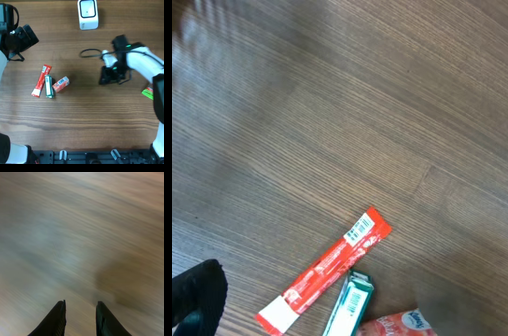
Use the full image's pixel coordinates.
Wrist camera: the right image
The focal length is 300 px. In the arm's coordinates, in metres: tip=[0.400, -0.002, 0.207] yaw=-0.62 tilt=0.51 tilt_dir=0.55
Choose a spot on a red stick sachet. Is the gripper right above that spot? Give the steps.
Red stick sachet: pixel (327, 270)
Where the gripper would land: (329, 204)
Offset right in the image: about -0.002 m
Offset up in the image: about -0.066 m
Image right, in the arm's axes = (cos(yaw), sin(yaw)) = (cos(-0.62), sin(-0.62)) = (0.814, -0.581)
Image up, in the arm's axes = (-sin(yaw), cos(yaw)) = (0.581, 0.814)
Move = offset right * image right + offset up * image up = -0.002 * (0.814, -0.581) + (-0.066) * (0.581, 0.814) = (-0.040, -0.053) m
New position = tip + move = (0.400, -0.002) + (-0.040, -0.053) = (0.360, -0.055) m
Length of the move = sqrt((-0.040)^2 + (-0.053)^2) = 0.066 m
Lined up (within 0.02 m)? 0.066 >= 0.02, so no
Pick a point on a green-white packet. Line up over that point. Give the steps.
Green-white packet: pixel (351, 307)
Where the gripper would land: (329, 204)
Offset right in the image: about 0.019 m
Offset up in the image: about -0.093 m
Image right, in the arm's axes = (cos(yaw), sin(yaw)) = (cos(-0.62), sin(-0.62)) = (0.814, -0.581)
Image up, in the arm's axes = (-sin(yaw), cos(yaw)) = (0.581, 0.814)
Move = offset right * image right + offset up * image up = 0.019 * (0.814, -0.581) + (-0.093) * (0.581, 0.814) = (-0.039, -0.087) m
New position = tip + move = (0.400, -0.002) + (-0.039, -0.087) = (0.361, -0.089) m
Length of the move = sqrt((-0.039)^2 + (-0.087)^2) = 0.095 m
Lined up before the move (within 0.02 m)? 0.095 >= 0.02, so no
